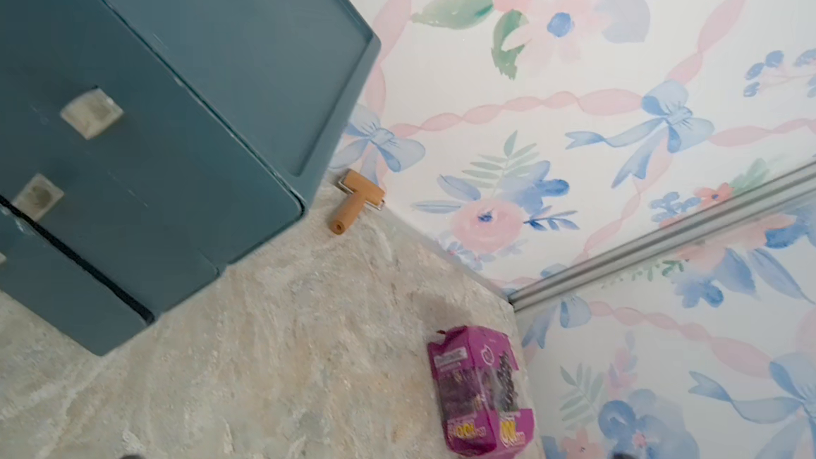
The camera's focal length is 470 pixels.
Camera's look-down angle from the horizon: 29°
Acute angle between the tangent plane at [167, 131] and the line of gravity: 3°
